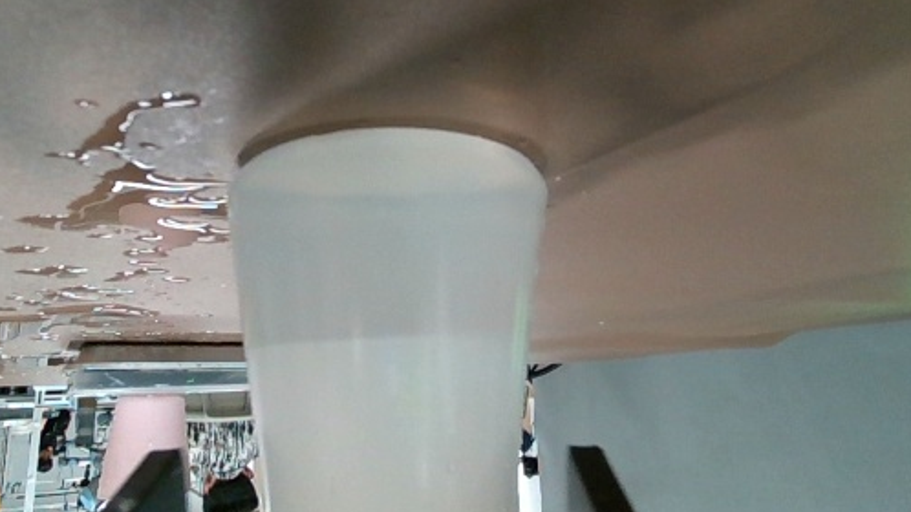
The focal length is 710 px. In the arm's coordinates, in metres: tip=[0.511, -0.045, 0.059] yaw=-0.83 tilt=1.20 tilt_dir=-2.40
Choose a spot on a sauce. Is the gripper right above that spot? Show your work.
Sauce: at (156, 198)
Going straight down, the gripper lands at: (377, 198)
Offset right in the image ≈ -0.054 m
Offset up in the image ≈ 0.006 m
Image right, in the arm's axes = (cos(yaw), sin(yaw)) = (cos(-0.83), sin(-0.83)) = (0.675, -0.738)
Image up, in the arm's axes = (-sin(yaw), cos(yaw)) = (0.738, 0.675)
Move = offset right × image right + offset up × image up = -0.054 × (0.675, -0.738) + 0.006 × (0.738, 0.675) = (-0.032, 0.044) m
Goal = tip + move = (0.511, -0.045) + (-0.032, 0.044) = (0.479, -0.001) m
Distance to move = √((-0.032)² + 0.044²) = 0.054 m
Lined up (within 0.02 m)? 0.054 ≥ 0.02, so no
